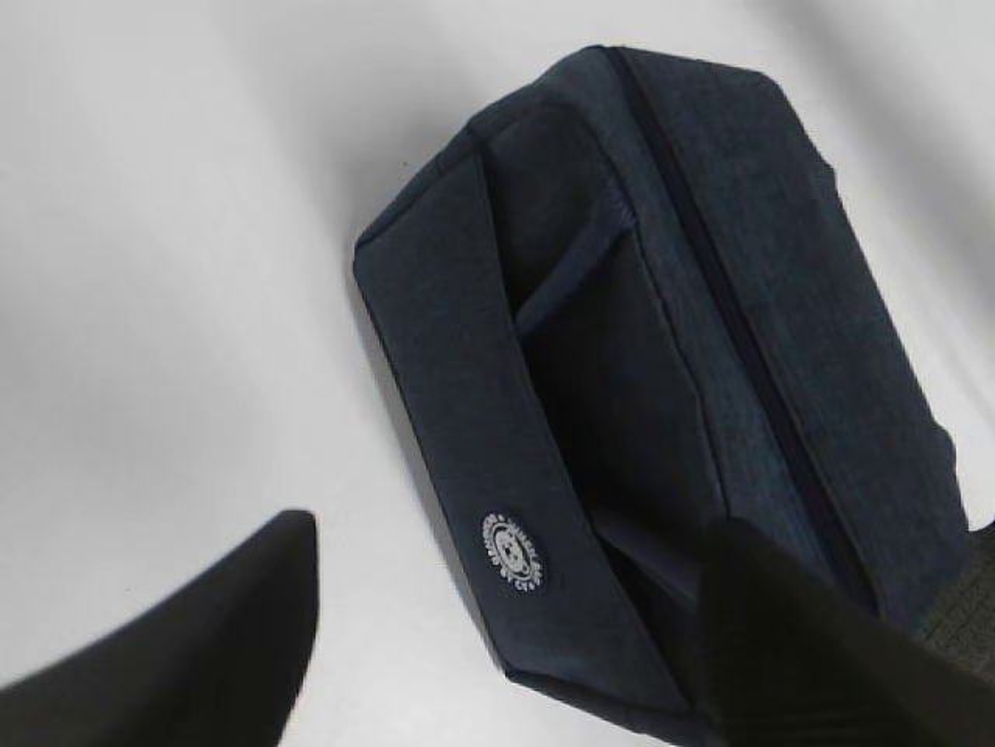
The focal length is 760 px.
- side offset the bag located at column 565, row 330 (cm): right by 2.0
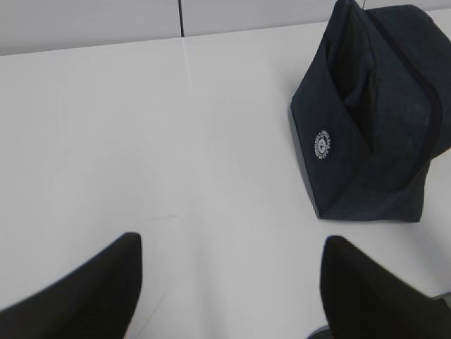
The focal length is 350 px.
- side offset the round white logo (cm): right by 11.2
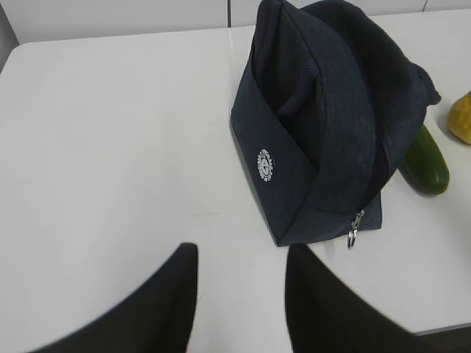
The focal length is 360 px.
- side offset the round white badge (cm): right by 2.6
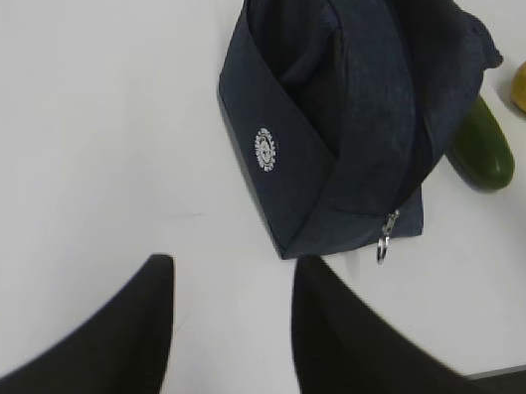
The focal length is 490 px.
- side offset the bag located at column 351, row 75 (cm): right by 6.4
